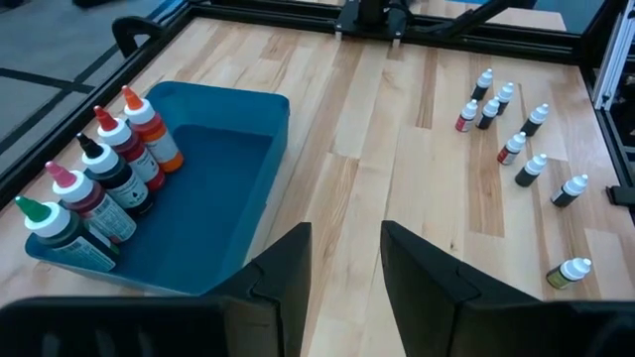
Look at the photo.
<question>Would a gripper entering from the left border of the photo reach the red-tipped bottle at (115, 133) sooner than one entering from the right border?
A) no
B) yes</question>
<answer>B</answer>
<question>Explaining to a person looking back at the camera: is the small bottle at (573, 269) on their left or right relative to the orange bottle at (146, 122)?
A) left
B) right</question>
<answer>A</answer>
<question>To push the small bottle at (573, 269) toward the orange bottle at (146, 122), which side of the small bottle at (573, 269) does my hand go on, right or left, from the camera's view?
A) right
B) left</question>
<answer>A</answer>
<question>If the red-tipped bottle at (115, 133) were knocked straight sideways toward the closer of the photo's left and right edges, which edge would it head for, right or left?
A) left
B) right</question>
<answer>A</answer>
